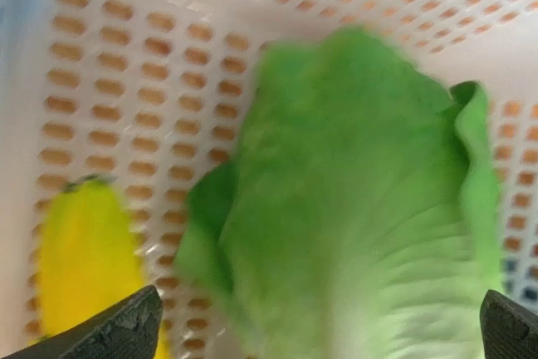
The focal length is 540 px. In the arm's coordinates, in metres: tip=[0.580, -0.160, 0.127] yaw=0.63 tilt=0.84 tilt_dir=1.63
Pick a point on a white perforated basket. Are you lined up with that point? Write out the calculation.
White perforated basket: at (15, 61)
Going straight down, the gripper lands at: (278, 278)
Offset right in the image ≈ -0.066 m
Offset up in the image ≈ 0.068 m
Image right, in the arm's axes = (cos(yaw), sin(yaw)) = (cos(0.63), sin(0.63)) = (0.808, 0.589)
Image up, in the arm's axes = (-sin(yaw), cos(yaw)) = (-0.589, 0.808)
Move = offset right × image right + offset up × image up = -0.066 × (0.808, 0.589) + 0.068 × (-0.589, 0.808) = (-0.093, 0.016) m
New position = tip + move = (0.580, -0.160) + (-0.093, 0.016) = (0.487, -0.144) m
Distance to move = √((-0.093)² + 0.016²) = 0.094 m
Lined up (within 0.02 m)? 0.094 ≥ 0.02, so no
